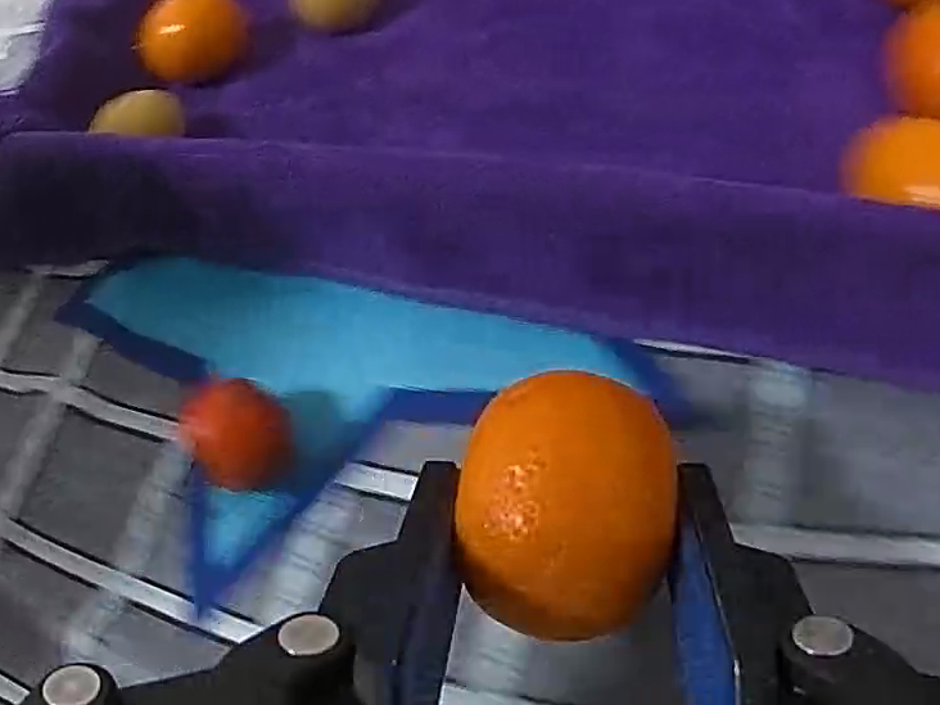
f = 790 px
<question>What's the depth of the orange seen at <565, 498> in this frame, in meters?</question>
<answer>Approx. 0.097 m</answer>
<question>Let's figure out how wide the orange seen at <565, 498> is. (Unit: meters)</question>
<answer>Approx. 0.029 m</answer>
